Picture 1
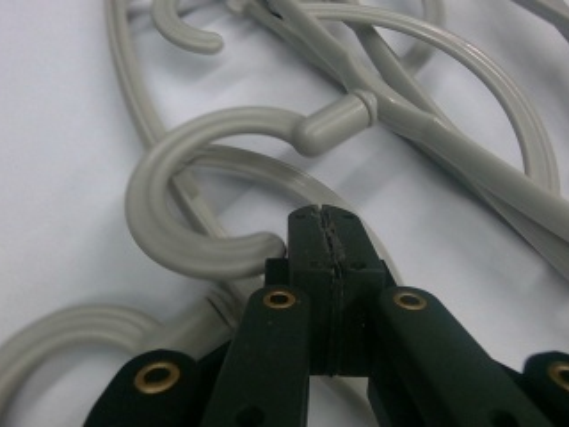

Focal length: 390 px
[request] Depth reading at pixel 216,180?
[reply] 15.2 centimetres.
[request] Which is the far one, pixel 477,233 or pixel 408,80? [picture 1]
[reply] Pixel 408,80.
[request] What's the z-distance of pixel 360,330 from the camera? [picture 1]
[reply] 7.9 centimetres.
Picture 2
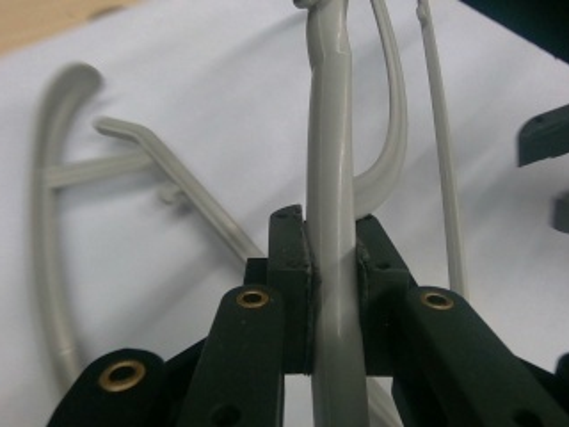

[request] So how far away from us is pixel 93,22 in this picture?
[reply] 27.3 centimetres.
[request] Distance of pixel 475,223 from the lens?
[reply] 22.8 centimetres.
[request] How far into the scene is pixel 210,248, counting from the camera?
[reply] 19.4 centimetres.
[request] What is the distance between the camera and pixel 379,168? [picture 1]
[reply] 16.0 centimetres.
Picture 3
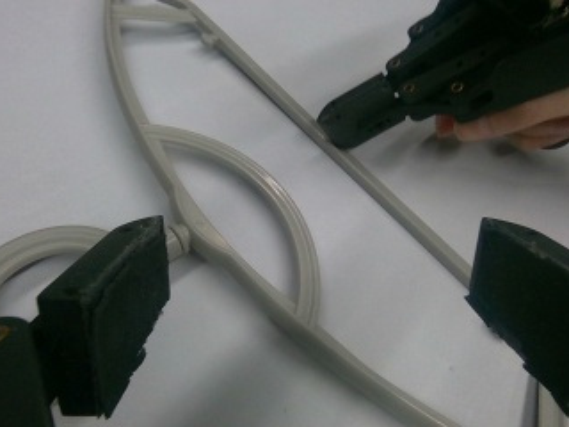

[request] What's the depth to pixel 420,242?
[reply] 19.8 centimetres.
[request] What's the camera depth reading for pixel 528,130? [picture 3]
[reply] 20.6 centimetres.
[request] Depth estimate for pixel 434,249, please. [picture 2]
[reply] 21.5 centimetres.
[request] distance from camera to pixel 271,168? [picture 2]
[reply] 22.7 centimetres.
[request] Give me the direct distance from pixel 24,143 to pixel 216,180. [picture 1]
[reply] 8.7 centimetres.
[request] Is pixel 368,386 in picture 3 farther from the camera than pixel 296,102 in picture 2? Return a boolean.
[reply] False
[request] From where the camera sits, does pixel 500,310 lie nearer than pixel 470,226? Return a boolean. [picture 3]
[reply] True
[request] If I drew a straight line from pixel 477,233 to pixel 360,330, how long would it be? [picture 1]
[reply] 9.0 centimetres.
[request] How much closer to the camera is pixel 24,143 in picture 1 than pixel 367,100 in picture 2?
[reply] 10.5 centimetres.
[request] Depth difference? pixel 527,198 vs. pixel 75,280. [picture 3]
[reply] 16.9 centimetres.
